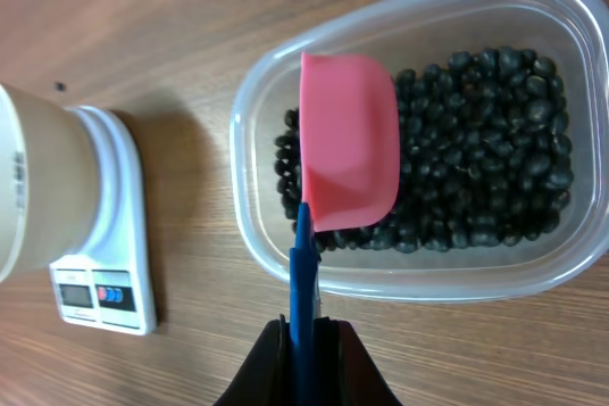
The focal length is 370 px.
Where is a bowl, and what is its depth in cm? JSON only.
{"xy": [408, 33], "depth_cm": 15.3}
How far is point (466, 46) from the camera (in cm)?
15.8
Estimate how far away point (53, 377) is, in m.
0.454
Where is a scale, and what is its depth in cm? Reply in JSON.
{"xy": [100, 276], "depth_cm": 35.2}
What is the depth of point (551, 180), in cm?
15.0
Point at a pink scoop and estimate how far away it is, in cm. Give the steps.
Location: (350, 121)
Opposite edges: (346, 55), (353, 227)
Size in the image = sqrt((353 - 346)^2 + (227 - 55)^2) = 172 px
Actual size: about 6.3 cm
Distance from the camera = focal length * actual size / size in the image = 370 * 6.3 / 172 = 13.6 cm
